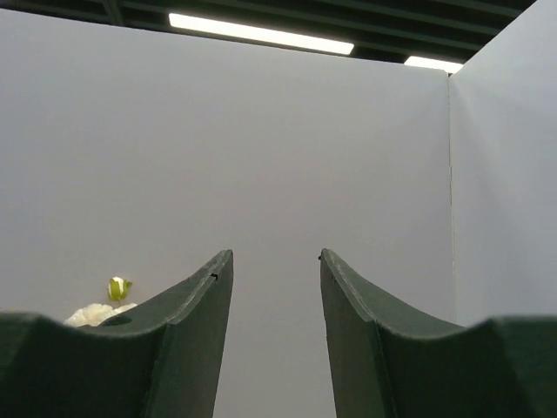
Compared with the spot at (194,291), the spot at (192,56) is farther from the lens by 18 inches.
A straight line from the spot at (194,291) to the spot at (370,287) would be 2 inches long.
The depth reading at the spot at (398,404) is 2 inches.
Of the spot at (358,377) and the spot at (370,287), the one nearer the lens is the spot at (358,377).
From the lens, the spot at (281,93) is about 23 inches away.
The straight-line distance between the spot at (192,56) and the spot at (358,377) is 23 inches.
